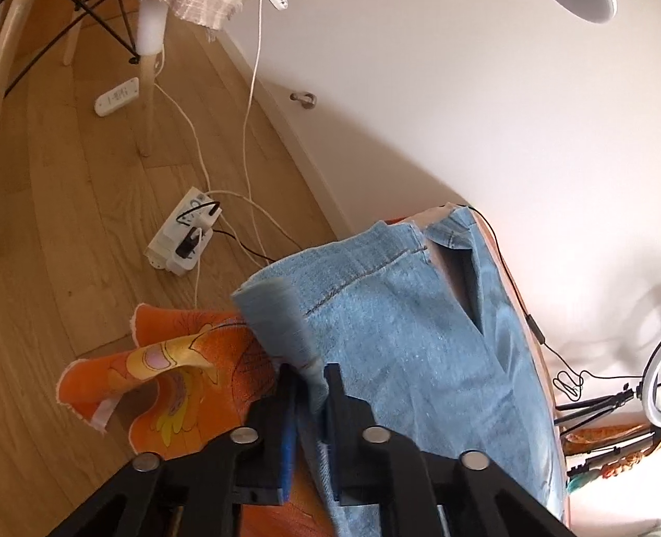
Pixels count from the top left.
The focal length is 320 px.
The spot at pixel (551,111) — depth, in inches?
18.5 in.
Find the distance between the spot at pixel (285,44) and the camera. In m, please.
0.766 m.
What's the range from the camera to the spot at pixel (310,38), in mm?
716 mm.
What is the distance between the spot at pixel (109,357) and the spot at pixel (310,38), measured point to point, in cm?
88.4 cm.
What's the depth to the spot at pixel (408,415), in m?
0.164 m.
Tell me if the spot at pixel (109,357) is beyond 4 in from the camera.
Yep.
